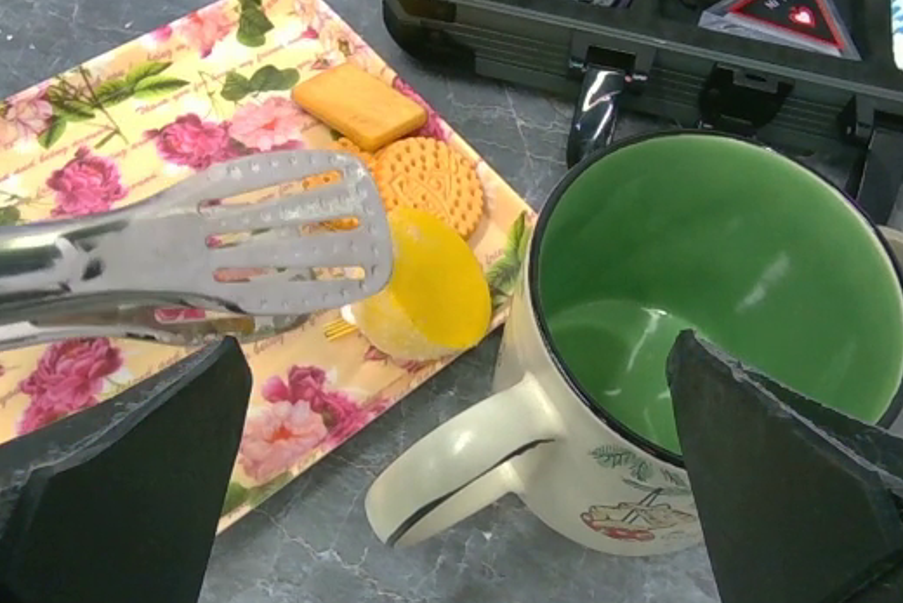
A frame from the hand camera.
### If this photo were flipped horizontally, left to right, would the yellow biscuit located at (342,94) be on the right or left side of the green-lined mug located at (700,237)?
right

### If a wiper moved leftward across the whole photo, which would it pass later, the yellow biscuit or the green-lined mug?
the yellow biscuit

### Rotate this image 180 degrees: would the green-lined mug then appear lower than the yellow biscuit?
no

